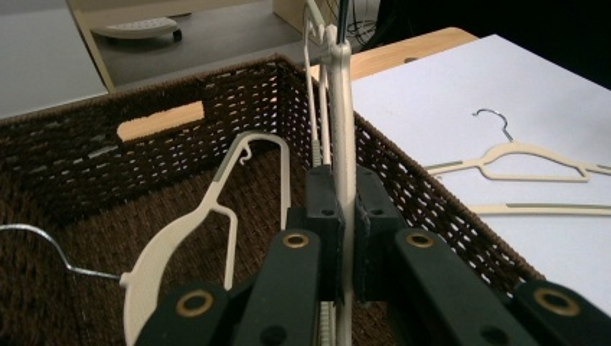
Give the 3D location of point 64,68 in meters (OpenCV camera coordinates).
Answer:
(-0.882, -0.382, 1.130)

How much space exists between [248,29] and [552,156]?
72.64 inches

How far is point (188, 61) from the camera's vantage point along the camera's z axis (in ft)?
5.314

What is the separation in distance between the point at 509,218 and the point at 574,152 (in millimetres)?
202

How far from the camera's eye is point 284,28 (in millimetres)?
1970

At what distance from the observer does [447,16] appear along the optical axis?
1328mm

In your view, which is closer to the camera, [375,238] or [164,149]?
[375,238]

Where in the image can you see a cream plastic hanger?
(343,108)

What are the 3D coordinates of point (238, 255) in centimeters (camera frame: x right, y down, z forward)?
(-6.4, 7.8, 29.6)

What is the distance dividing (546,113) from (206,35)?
177.9 centimetres

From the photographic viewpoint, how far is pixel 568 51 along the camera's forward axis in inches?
37.01

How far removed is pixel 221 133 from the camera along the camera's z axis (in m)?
0.346

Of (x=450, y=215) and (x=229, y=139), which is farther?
(x=229, y=139)

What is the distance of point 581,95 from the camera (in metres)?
0.569

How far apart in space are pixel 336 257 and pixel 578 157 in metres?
0.536

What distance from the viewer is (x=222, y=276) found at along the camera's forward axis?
28.1 cm

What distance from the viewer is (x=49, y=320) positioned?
20.4cm

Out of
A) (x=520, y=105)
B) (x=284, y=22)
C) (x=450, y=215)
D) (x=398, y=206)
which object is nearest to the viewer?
(x=450, y=215)

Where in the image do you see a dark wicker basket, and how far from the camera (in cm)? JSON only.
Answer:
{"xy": [144, 142], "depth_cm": 29.9}
